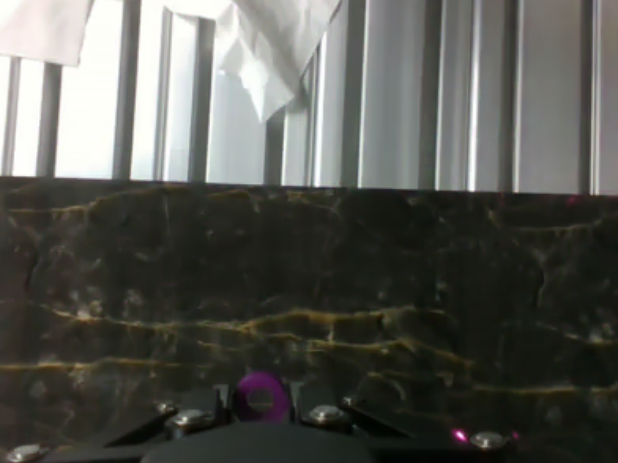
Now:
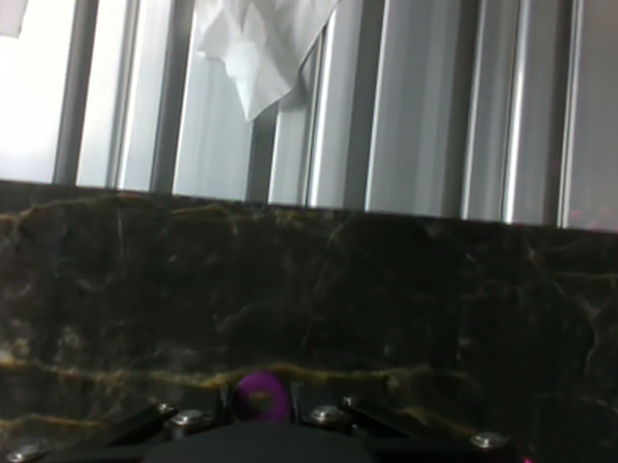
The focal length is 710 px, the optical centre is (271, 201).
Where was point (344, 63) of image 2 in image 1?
[335, 72]
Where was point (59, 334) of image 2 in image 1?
[124, 296]
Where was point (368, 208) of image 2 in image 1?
[360, 186]
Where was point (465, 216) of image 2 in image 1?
[437, 188]
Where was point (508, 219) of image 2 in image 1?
[471, 188]
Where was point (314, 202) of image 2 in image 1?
[317, 183]
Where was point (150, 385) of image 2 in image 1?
[197, 331]
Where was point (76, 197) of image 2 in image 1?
[131, 189]
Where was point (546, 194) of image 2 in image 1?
[500, 168]
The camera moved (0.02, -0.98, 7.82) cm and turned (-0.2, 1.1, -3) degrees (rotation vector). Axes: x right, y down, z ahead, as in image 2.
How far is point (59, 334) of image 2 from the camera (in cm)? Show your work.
Same point in image 1: (124, 296)
Lens distortion: small
Without the rotation = (124, 296) rotated by (0.2, -1.1, 3) degrees = (105, 286)
Disparity in y = 286 - 334 = -48 px
Pixels from centre = 286 - 201 = 85 px
Depth = (focal length * move down - pixels from centre * move ahead) / disparity = (710 * (-0.98) - 85 * 7.82) / (-48) = (-695.8 - 664.7) / (-48) = -1360.5 / (-48) = 28.3 cm
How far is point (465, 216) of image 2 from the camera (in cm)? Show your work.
Same point in image 1: (437, 188)
Lens distortion: small
Without the rotation = (437, 188) rotated by (0.2, -1.1, 3) degrees = (423, 194)
Disparity in x = 423 - 465 = -42 px
Pixels from centre = 423 - 271 = 152 px
Depth = (focal length * move right - pixels from centre * move ahead) / disparity = (710 * 0.02 - 152 * 7.82) / (-42) = (14.2 - 1188.64) / (-42) = -1174.44 / (-42) = 28.0 cm
